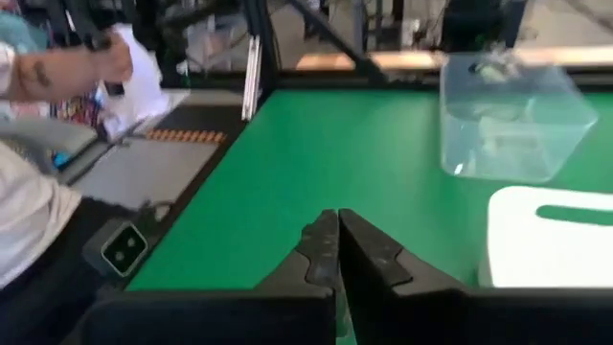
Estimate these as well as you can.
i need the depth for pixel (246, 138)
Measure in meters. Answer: Around 0.511 meters.
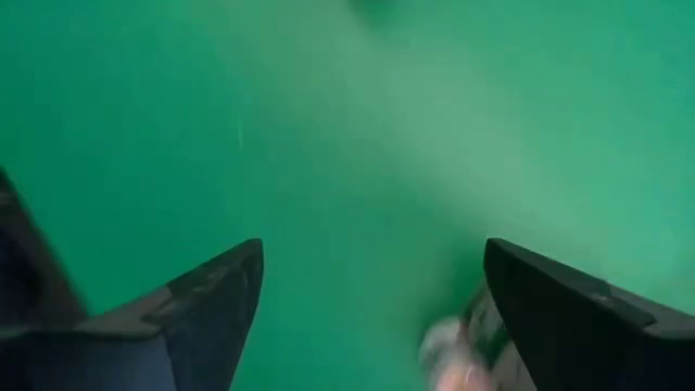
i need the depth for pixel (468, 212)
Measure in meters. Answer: Around 0.252 meters.
